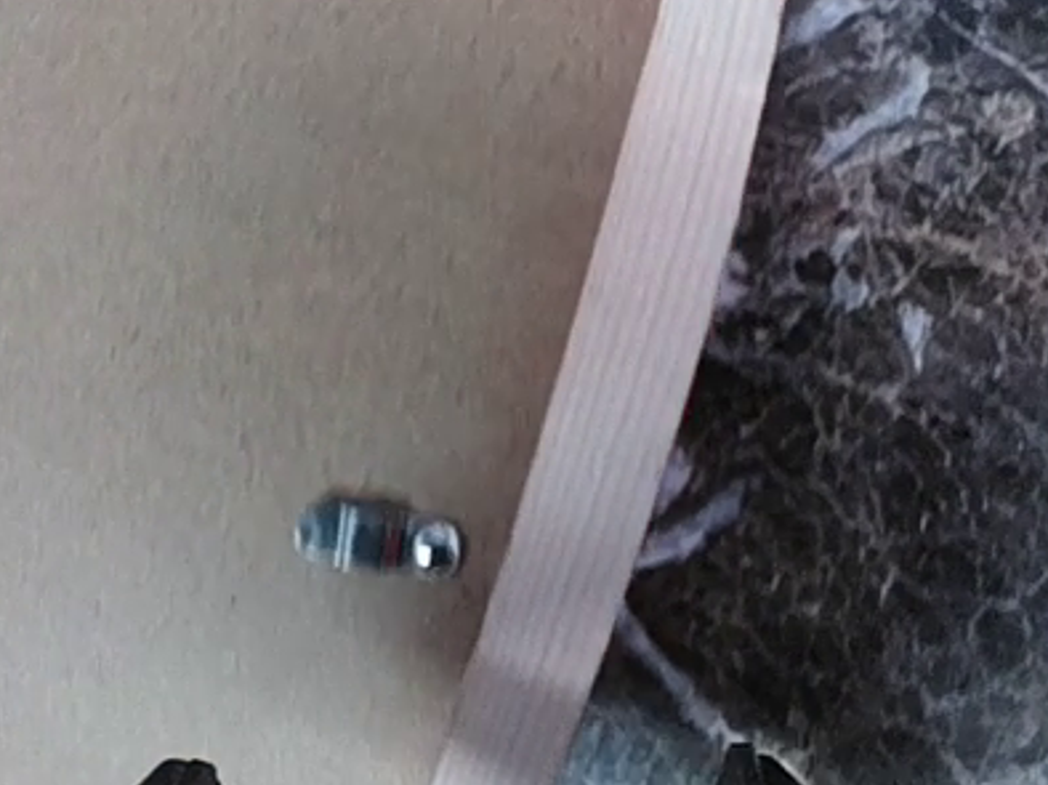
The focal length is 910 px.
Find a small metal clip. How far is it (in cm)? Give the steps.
Pixel: (376, 536)
Endpoints: (378, 570), (383, 498)
Apparent size = sqrt((383 - 378)^2 + (570 - 498)^2) = 72 px
Physical size ≈ 1.1 cm
Depth = focal length * physical size / apparent size = 910 * 1.1 / 72 = 13.9 cm
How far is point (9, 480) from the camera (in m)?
0.14
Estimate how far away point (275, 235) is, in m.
0.14
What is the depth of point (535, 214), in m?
0.13
